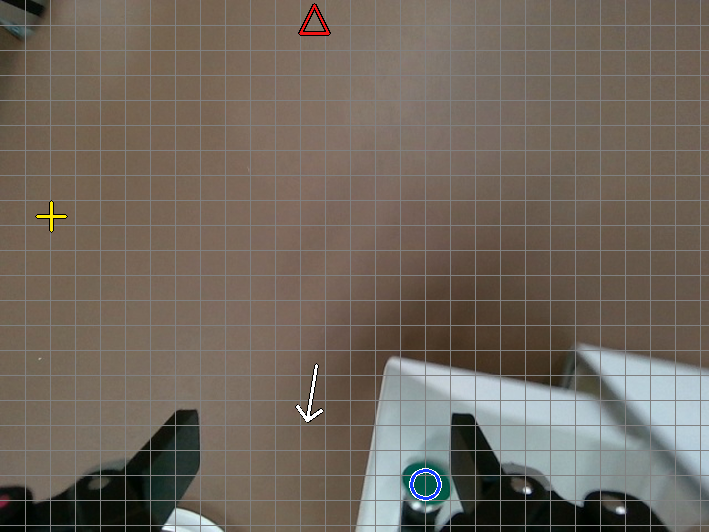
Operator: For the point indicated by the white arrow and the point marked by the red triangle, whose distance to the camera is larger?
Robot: point indicated by the white arrow
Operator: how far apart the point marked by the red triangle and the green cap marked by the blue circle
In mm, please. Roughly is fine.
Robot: 386
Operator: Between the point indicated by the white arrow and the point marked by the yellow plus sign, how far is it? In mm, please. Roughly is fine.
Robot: 332
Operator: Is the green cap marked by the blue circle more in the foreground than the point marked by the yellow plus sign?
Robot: Yep.
